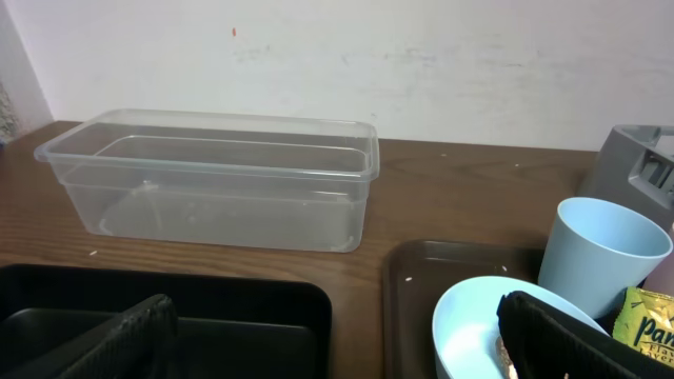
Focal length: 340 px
(1) Which of the two, the tub @ (220, 173) or the light-blue cup @ (605, 253), is further from the camera? Return JSON.
Solution: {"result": "tub"}
(2) Which of the spot at (328, 219) or the spot at (623, 184) is the shorter distance from the camera? Return JSON.
Solution: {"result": "spot at (328, 219)"}
(3) what is distance of the spot at (213, 48) to the camera
In inches, please. Return JSON.
Solution: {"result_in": 21.9}
(4) Estimate how far the spot at (99, 240) lies from the light-blue cup @ (605, 253) in the physical scene. In inches, please. Return JSON.
Solution: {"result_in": 18.0}
